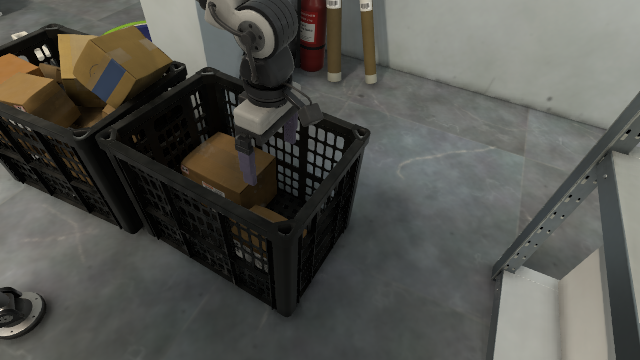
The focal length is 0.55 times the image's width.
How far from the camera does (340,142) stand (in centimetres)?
119.4

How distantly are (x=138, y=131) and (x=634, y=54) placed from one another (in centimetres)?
149.9

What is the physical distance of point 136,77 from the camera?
0.725m

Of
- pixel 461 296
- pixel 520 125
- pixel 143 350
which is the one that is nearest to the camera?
pixel 143 350

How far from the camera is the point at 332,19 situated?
1282 millimetres

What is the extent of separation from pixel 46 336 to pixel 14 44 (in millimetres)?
705

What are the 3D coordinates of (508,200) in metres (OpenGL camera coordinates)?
(0.562, -0.061, -1.064)

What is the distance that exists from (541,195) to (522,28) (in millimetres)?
593

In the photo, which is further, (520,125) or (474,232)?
(520,125)

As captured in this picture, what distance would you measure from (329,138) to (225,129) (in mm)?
373

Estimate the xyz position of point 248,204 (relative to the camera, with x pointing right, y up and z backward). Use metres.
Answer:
(-0.176, -0.060, -0.877)

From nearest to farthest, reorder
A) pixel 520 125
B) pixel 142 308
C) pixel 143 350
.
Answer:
pixel 143 350 → pixel 142 308 → pixel 520 125

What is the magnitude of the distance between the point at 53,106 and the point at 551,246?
1.258 meters

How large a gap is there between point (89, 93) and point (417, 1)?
1.123m

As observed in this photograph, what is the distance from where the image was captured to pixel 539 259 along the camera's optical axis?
93.1 centimetres

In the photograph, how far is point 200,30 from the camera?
950 mm

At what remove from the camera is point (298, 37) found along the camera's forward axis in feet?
4.512

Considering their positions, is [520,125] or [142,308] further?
[520,125]

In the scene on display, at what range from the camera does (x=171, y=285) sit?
823 mm

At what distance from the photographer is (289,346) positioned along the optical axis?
2.456 feet

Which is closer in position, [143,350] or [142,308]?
[143,350]

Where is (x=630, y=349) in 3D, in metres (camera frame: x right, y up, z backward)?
(0.317, -0.173, -0.364)

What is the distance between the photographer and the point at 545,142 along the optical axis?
126.1cm
